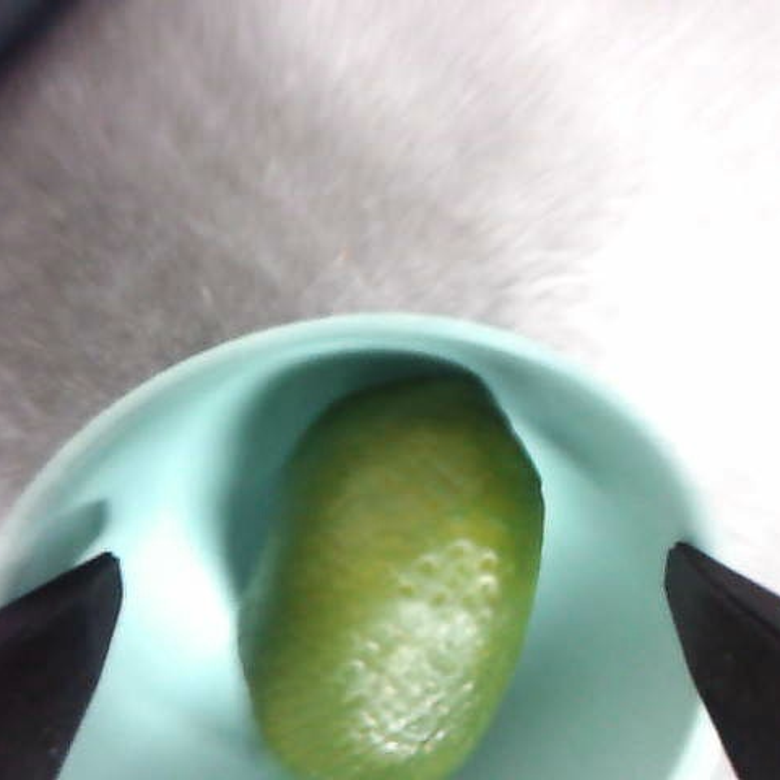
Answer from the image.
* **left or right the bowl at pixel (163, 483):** left
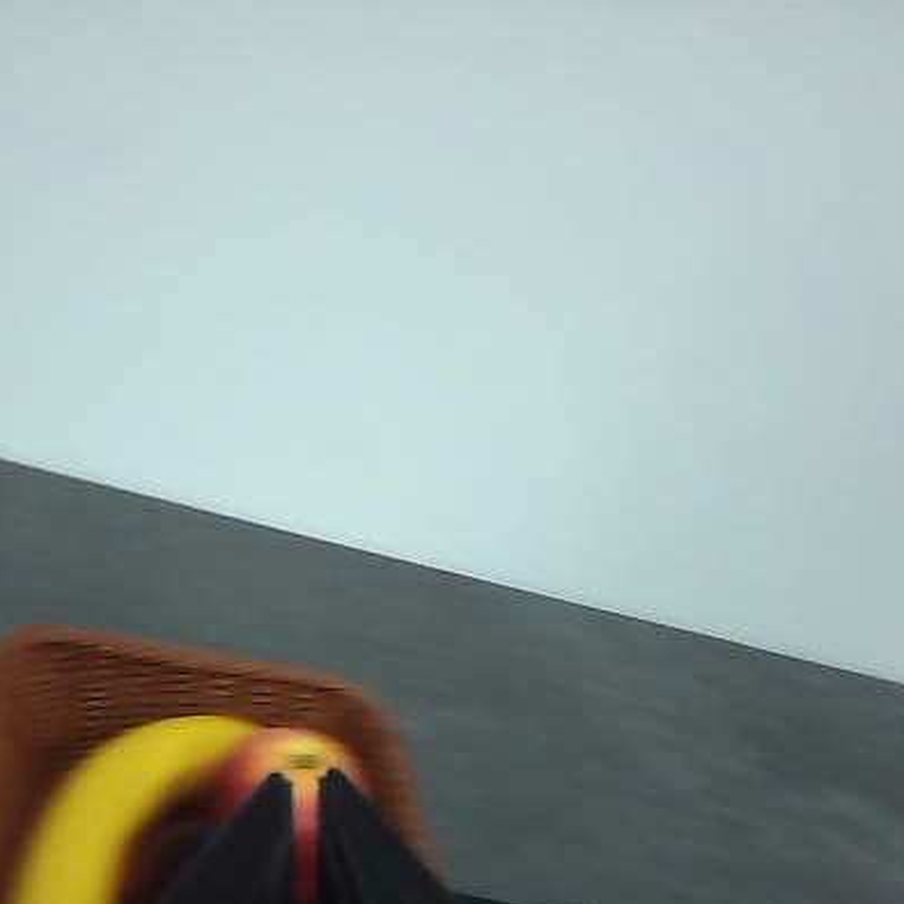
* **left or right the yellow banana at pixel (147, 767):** left
